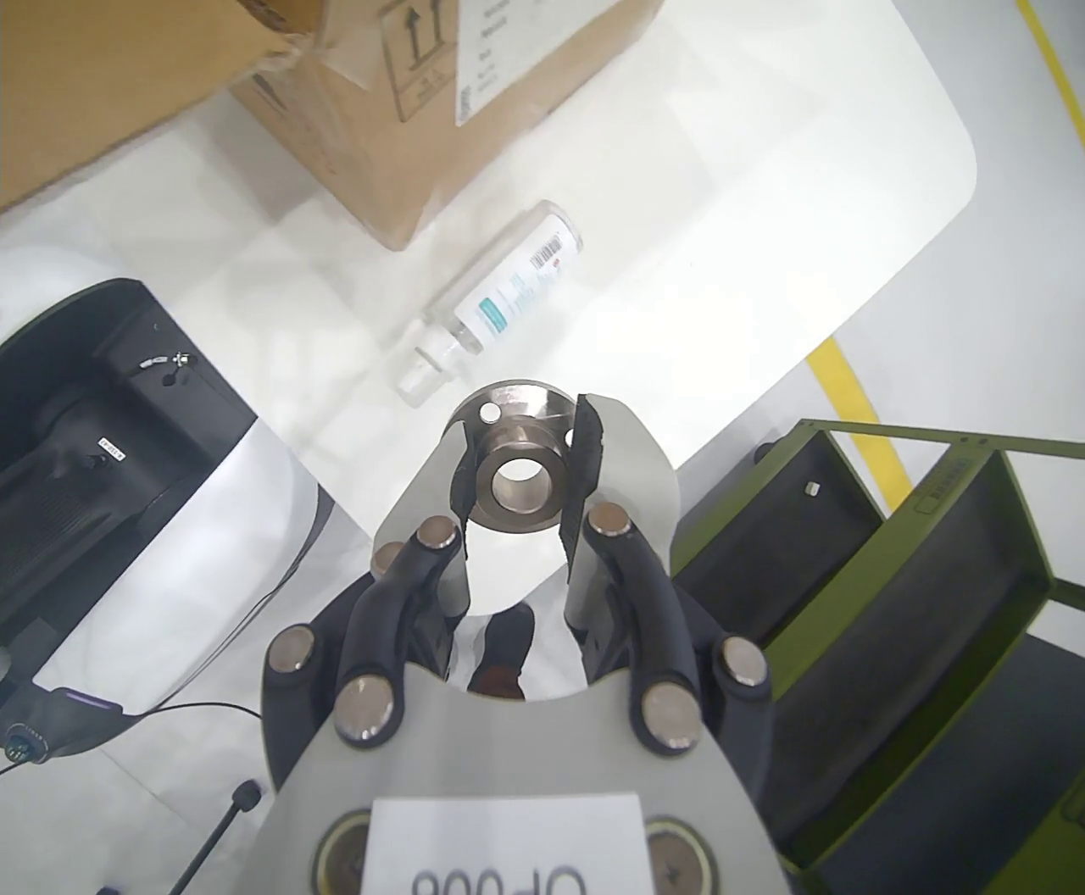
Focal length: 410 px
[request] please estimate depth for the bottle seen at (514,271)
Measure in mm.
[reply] Approx. 236mm.
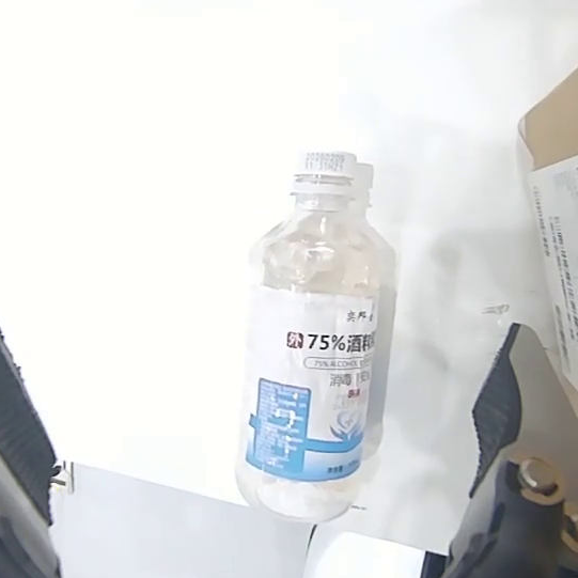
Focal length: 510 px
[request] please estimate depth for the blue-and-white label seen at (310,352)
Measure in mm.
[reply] Approx. 230mm.
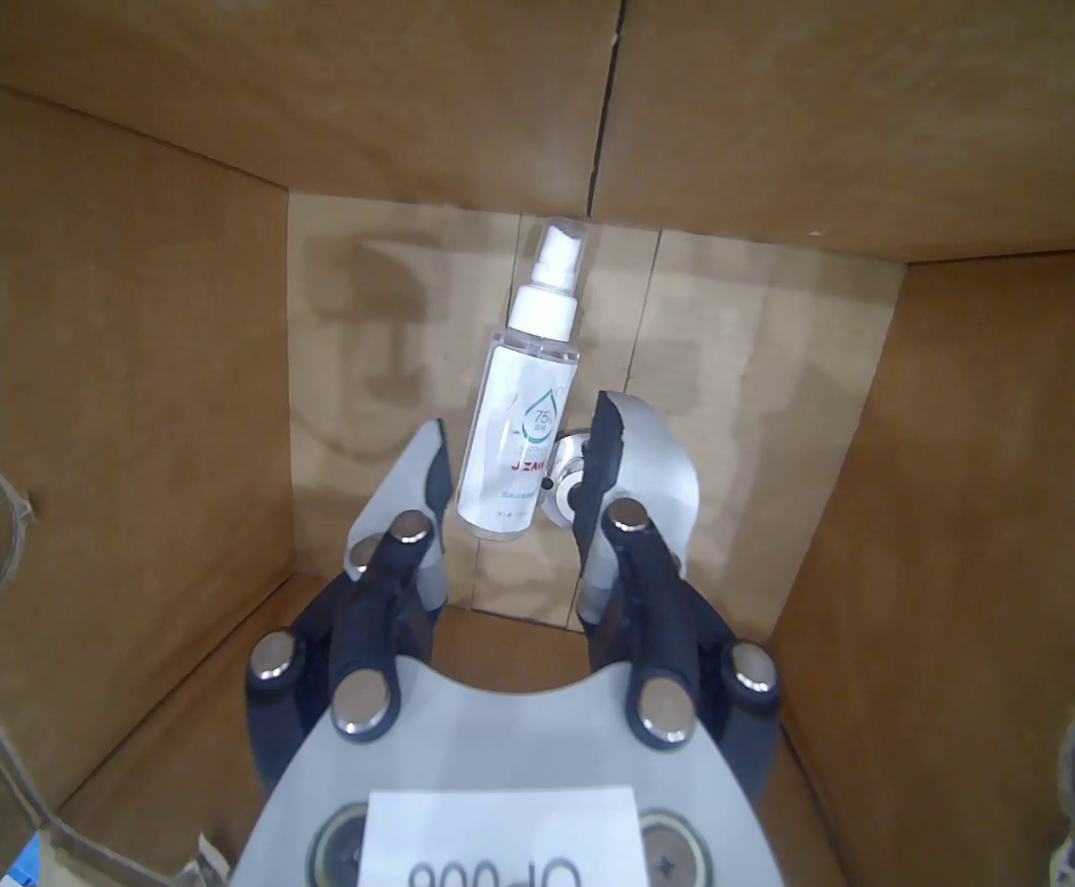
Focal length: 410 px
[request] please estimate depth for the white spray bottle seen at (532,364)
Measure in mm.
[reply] Approx. 159mm.
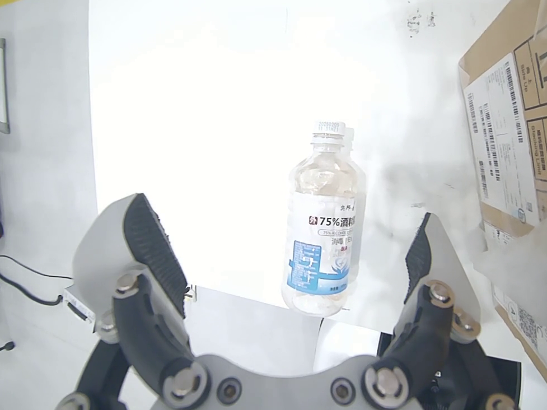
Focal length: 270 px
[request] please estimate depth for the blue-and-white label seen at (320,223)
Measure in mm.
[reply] Approx. 230mm.
